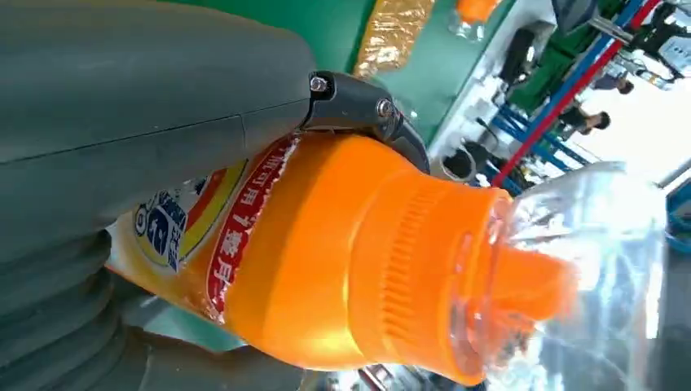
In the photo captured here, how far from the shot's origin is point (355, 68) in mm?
440

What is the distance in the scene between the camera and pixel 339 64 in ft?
1.369

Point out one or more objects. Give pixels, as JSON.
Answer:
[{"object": "bottle", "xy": [342, 260]}]
